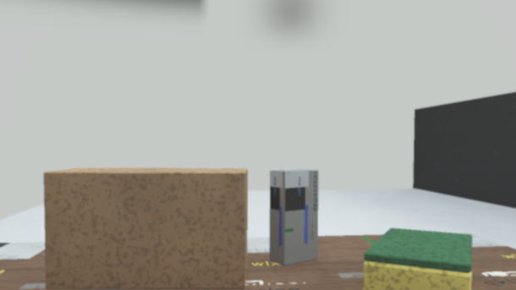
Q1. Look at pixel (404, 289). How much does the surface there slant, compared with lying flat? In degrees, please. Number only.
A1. 90

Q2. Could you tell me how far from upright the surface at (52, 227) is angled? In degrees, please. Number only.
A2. 0

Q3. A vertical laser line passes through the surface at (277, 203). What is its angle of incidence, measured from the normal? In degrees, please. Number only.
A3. 90

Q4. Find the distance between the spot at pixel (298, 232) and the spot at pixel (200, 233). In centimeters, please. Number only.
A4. 10.7

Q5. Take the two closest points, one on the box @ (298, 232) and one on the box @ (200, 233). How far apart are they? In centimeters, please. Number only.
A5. 2.6

